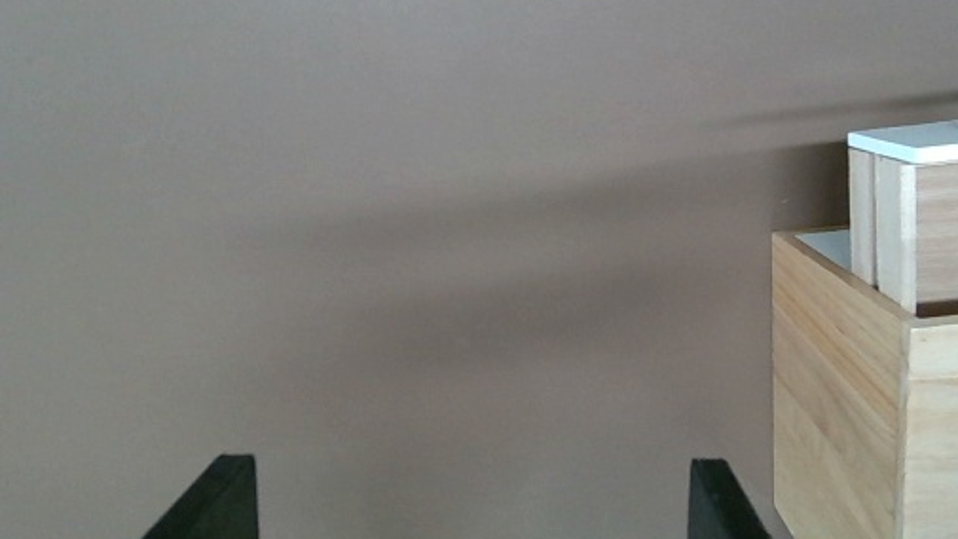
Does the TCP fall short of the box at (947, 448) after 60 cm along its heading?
No.
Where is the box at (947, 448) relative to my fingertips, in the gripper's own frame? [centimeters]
25.4 cm to the right, then 10.5 cm down, then 24.7 cm forward.
